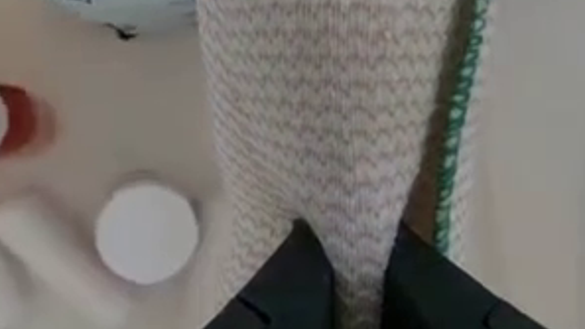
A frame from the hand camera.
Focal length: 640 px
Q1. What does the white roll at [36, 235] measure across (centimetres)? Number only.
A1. 2.5

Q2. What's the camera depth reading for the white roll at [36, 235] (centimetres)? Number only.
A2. 30.3

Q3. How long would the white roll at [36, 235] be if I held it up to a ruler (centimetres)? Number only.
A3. 7.8

